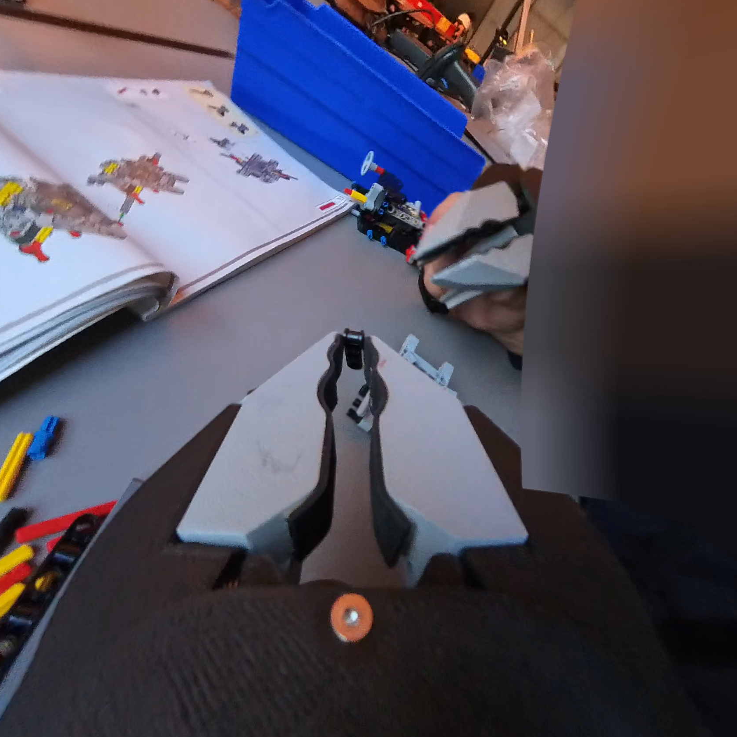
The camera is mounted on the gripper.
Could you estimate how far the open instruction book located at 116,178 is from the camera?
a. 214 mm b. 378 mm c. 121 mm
a.

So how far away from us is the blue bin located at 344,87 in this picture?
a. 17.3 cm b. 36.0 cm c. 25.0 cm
b.

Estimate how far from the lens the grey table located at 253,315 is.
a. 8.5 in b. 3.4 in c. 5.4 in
a.

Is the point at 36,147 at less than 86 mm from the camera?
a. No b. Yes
a.

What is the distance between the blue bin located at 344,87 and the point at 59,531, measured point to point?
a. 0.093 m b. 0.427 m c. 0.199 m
b.

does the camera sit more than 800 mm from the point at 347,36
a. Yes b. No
b.

